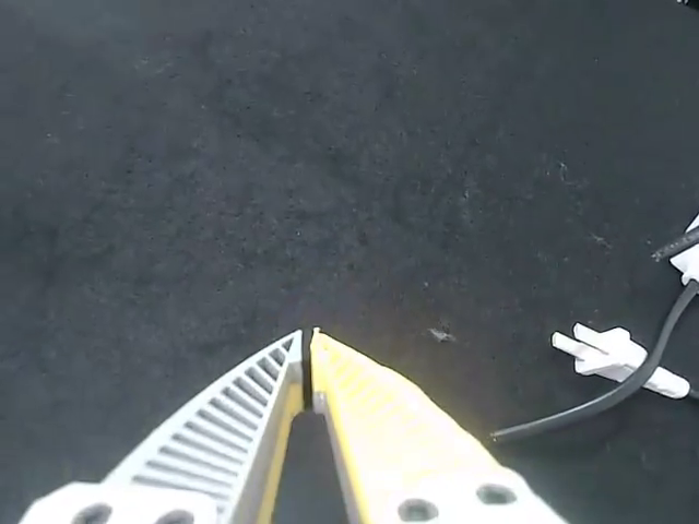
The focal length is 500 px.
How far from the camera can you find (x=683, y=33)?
31.7cm

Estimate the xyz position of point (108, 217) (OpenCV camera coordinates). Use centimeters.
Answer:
(-9.2, -1.5, 20.1)

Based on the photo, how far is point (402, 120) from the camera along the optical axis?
9.73 inches

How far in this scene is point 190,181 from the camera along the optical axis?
214 millimetres

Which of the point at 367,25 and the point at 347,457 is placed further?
the point at 367,25

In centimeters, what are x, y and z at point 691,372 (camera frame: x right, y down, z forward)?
(14.5, 4.8, 20.4)

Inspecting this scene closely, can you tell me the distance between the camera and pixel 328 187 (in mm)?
222

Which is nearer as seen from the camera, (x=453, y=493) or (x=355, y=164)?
(x=453, y=493)

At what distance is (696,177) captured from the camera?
0.843ft

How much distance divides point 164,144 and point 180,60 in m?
0.05

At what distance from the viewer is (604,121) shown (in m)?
0.27

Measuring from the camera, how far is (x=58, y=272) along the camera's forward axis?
0.19 meters

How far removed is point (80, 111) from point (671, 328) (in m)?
0.27

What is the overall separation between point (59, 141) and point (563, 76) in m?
0.26

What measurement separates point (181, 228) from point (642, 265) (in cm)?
20.3

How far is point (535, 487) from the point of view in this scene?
0.572 feet

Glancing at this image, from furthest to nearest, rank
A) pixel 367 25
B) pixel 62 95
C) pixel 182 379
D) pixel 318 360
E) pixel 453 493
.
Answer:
pixel 367 25
pixel 62 95
pixel 182 379
pixel 318 360
pixel 453 493
